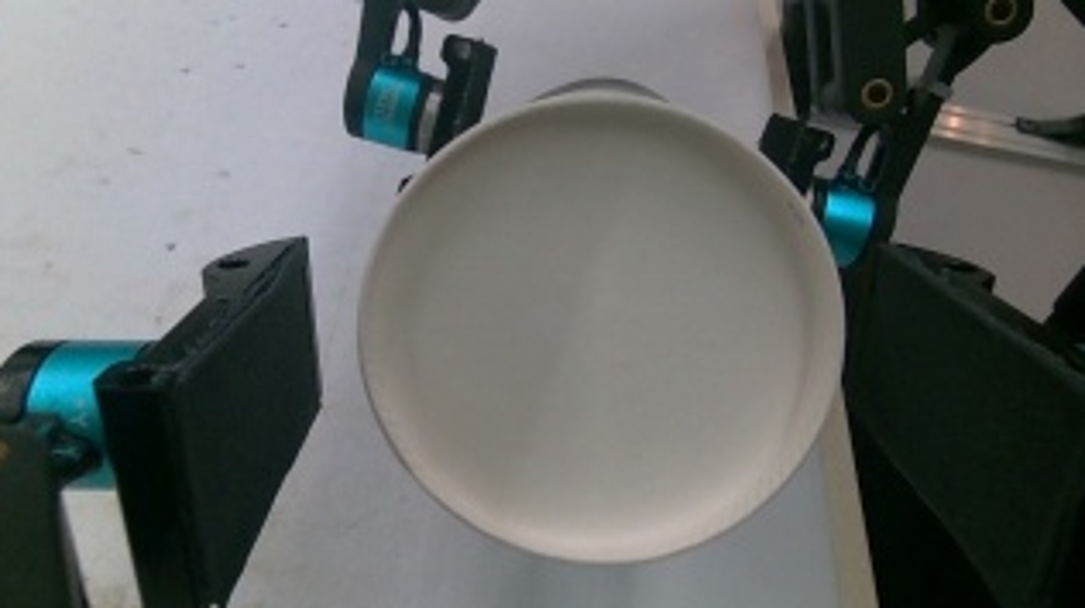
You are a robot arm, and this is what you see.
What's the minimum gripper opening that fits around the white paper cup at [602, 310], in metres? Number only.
0.052
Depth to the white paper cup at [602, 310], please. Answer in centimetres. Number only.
8.4
